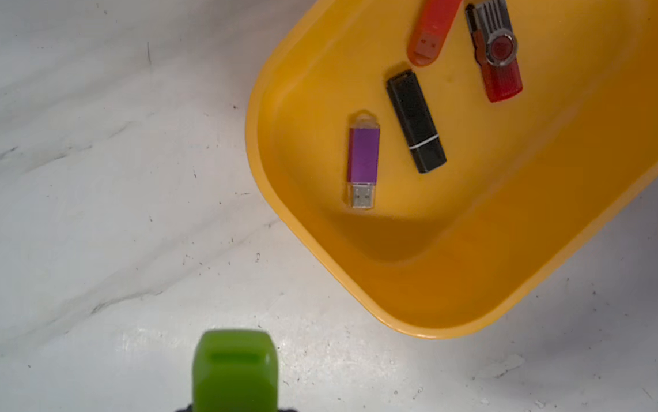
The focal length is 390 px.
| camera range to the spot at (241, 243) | 24.4 centimetres |
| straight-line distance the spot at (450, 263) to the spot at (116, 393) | 23.2 centimetres |
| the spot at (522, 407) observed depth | 30.8 centimetres |
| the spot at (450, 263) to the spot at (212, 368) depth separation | 17.7 centimetres |
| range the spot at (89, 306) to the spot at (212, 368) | 20.2 centimetres |
